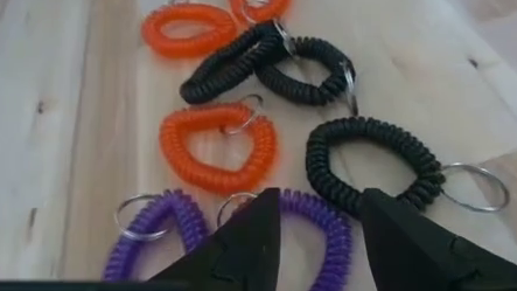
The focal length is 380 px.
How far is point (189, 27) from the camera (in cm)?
24.0
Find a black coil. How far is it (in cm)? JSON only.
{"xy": [346, 130], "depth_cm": 16.3}
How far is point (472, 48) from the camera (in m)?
0.189
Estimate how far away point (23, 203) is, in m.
0.179
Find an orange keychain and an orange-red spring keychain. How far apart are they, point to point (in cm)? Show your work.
Orange keychain: at (200, 44), depth ~ 22.1 cm
Orange-red spring keychain: at (229, 115), depth ~ 18.2 cm
Difference across the image ~ 4.9 cm
Depth difference = 22.1 - 18.2 = 3.9 cm
Straight-line distance = sqrt(difference across the image**2 + depth difference**2) = sqrt(4.9**2 + 3.9**2) = 6.3 cm
